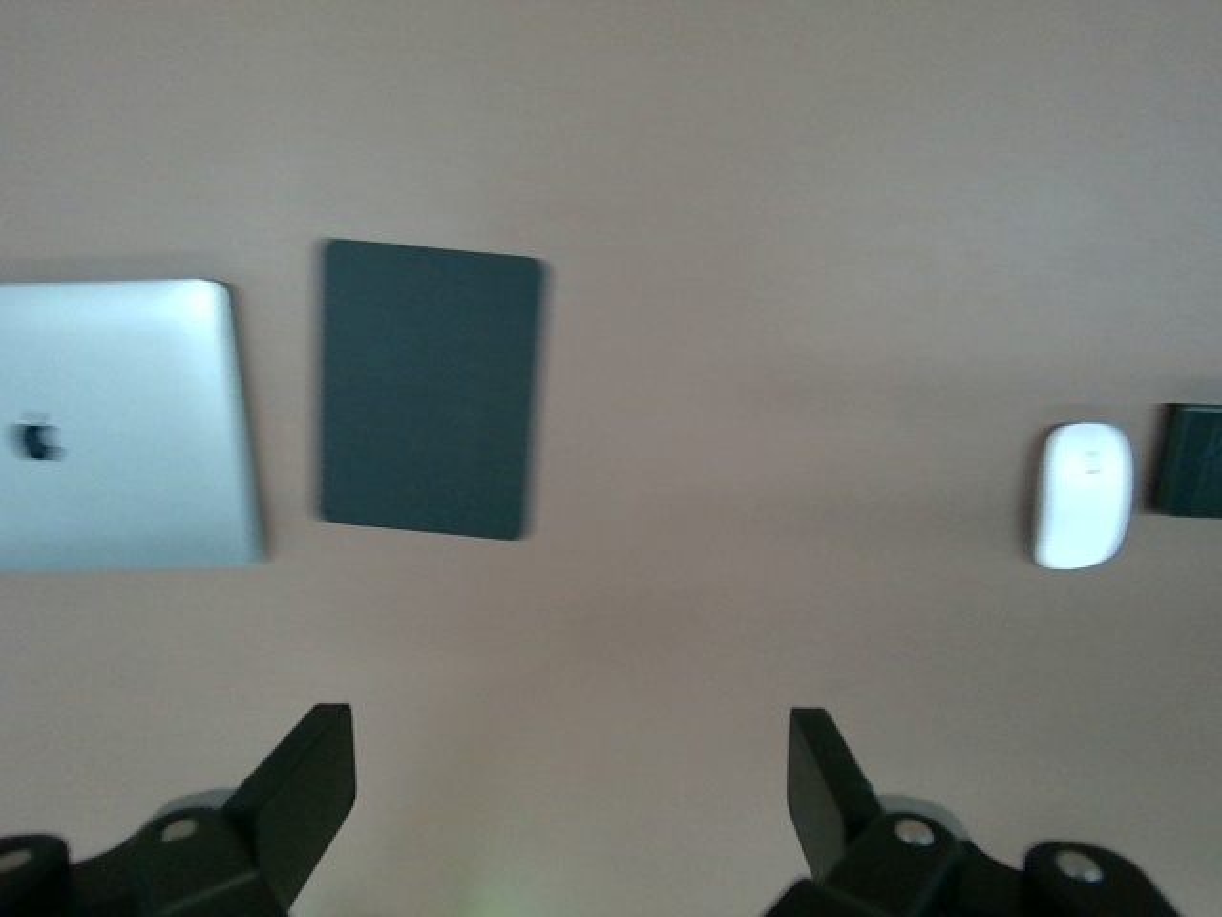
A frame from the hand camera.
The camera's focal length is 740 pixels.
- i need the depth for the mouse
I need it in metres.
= 0.537
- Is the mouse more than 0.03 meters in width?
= Yep.
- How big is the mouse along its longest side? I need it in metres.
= 0.111
